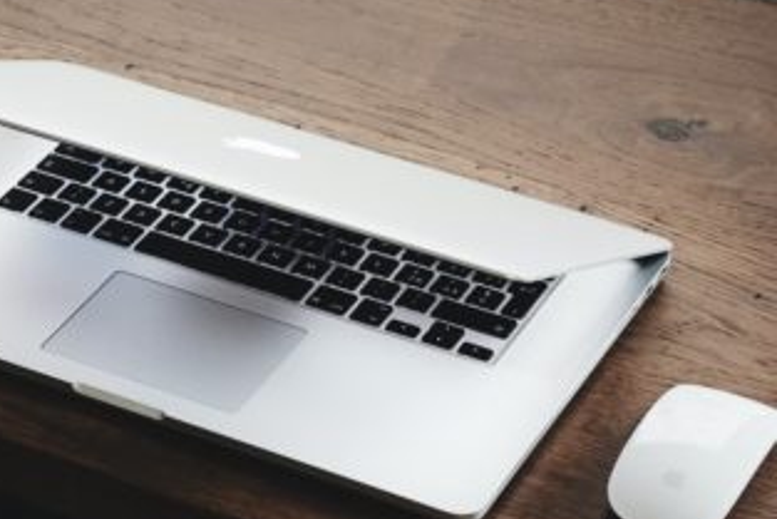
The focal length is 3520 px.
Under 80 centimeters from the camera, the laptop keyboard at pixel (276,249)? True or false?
False.
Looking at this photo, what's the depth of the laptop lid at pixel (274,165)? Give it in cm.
171.3 centimeters.
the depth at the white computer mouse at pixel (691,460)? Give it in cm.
167.4 centimeters.
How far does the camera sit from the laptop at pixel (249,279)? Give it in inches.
71.0 inches.
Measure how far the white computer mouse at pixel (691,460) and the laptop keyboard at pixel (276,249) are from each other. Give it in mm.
264 millimeters.
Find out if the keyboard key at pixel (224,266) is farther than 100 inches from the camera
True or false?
False.
